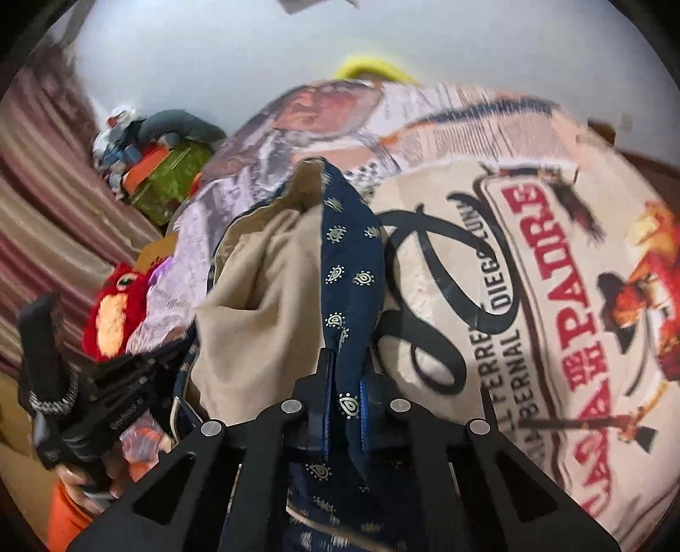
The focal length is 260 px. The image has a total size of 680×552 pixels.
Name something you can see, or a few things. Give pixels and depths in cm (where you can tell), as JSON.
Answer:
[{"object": "bedspread", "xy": [531, 263], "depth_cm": 13.7}, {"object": "striped curtain", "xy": [51, 203]}]

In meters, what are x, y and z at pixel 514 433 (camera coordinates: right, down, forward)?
(0.090, 0.077, 0.099)

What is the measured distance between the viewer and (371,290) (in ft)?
0.43

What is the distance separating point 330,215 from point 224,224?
0.27m

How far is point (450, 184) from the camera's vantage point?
186mm

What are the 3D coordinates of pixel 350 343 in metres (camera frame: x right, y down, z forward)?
(0.004, 0.025, 0.112)

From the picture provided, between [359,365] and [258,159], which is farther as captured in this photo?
[258,159]

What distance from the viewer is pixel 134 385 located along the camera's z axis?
131 millimetres

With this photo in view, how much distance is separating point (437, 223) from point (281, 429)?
0.16 m

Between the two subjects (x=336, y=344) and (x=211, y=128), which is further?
(x=211, y=128)

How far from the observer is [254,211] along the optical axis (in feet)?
0.83

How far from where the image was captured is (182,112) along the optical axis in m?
0.97

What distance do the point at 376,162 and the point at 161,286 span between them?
0.41m

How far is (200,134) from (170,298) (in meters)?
1.27

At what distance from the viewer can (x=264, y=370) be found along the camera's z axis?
134mm

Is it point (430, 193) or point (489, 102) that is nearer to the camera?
point (430, 193)

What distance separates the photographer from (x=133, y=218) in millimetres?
1232

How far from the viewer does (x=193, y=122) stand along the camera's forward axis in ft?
3.41
